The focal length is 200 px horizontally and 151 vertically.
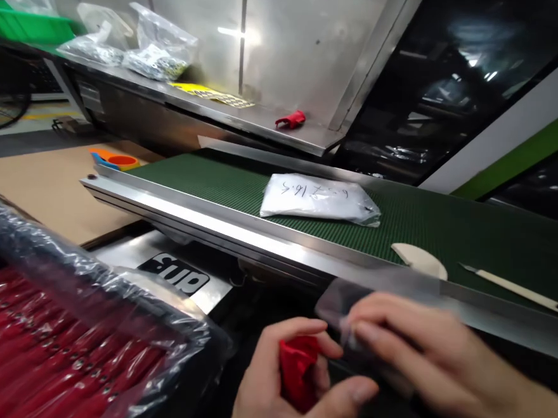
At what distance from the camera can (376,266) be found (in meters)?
0.29

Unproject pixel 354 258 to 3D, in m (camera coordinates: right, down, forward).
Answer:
(0.117, 0.101, 0.301)

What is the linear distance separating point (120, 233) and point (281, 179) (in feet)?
1.55

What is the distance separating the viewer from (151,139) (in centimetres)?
88.7

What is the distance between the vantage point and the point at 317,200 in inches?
15.94

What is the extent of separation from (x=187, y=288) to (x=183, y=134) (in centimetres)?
68.6

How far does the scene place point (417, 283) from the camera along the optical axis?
269mm

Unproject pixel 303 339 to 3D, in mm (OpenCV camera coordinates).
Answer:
(18, 130, 146)

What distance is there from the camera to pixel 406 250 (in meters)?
0.32

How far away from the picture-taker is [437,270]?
287 mm

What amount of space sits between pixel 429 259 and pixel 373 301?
218 millimetres

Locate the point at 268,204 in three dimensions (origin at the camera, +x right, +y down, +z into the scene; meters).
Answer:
(-0.020, -0.011, 0.399)

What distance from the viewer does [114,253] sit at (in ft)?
1.78

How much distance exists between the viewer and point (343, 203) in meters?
0.41

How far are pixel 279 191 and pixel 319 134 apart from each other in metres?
0.23

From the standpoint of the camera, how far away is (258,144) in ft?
2.10
